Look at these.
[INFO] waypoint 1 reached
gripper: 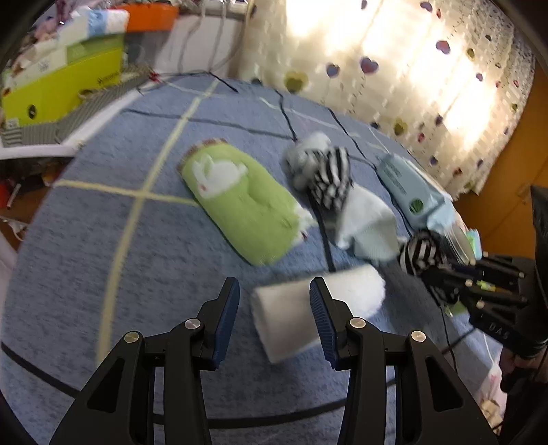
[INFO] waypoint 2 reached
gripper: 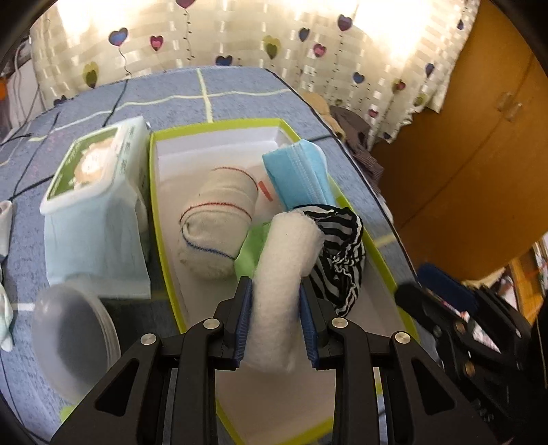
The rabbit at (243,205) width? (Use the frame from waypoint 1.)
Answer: about 5.8 cm
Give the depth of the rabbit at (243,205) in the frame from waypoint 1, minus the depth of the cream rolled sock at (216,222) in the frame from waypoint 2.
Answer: 2.1 cm
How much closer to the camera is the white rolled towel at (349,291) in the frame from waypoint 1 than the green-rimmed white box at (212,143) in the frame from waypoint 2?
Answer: 8.3 cm
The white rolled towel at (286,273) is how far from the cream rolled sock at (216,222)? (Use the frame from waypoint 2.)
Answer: about 5.2 cm
